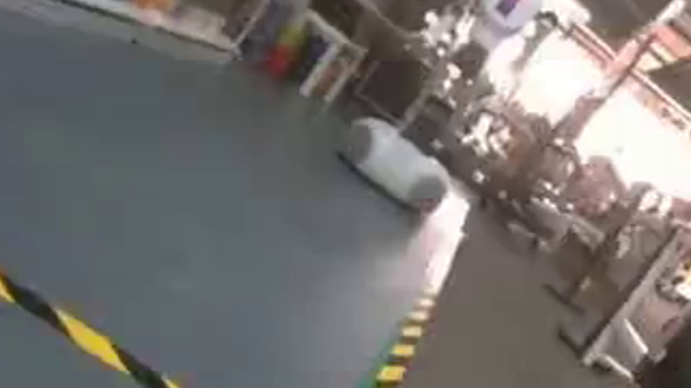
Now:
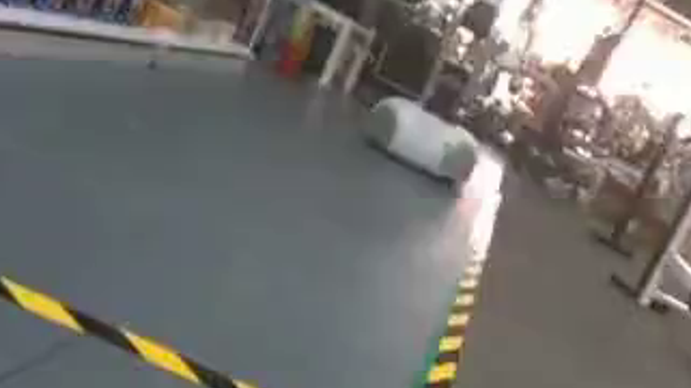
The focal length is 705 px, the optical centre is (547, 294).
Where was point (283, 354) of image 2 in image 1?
[218, 359]
